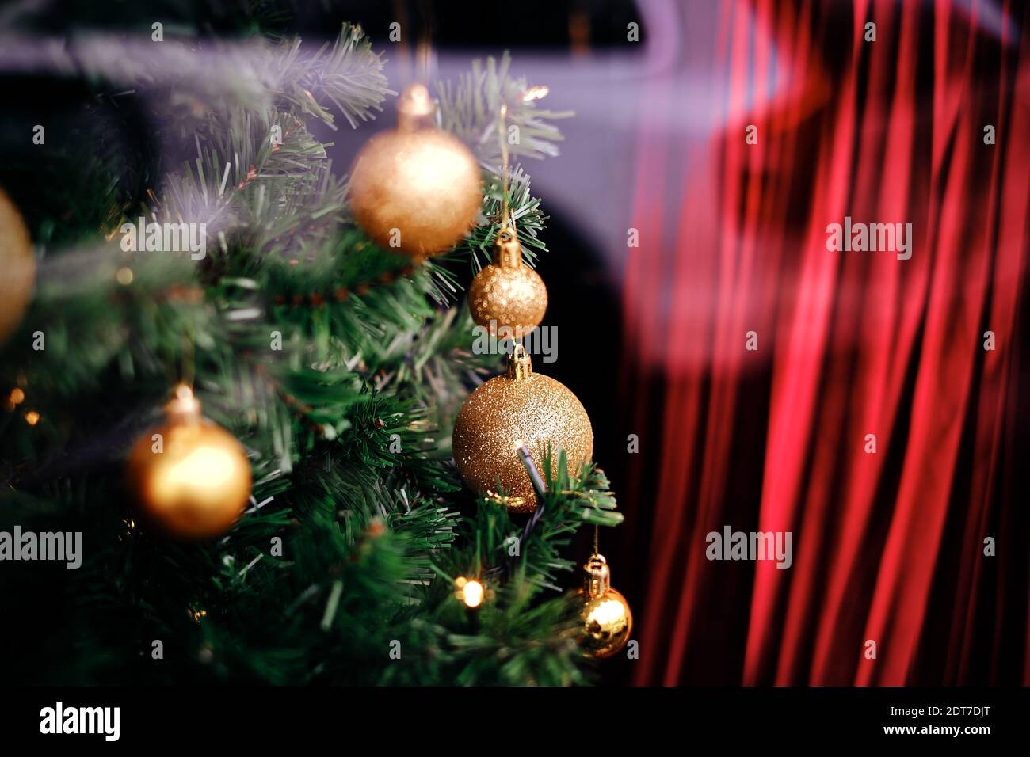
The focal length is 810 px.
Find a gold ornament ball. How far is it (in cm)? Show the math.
Position in the image: (416, 184)
Opposite edges: (412, 86), (418, 256)
Span in pixels = √((418 − 412)² + (256 − 86)²) = 170 px
True span ≈ 7.5 cm
Depth = focal length × true span ÷ span in pixels = 810 × 7.5 ÷ 170 = 35.7 cm
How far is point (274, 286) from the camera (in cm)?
35.8
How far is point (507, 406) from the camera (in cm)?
46.4
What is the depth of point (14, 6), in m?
0.328
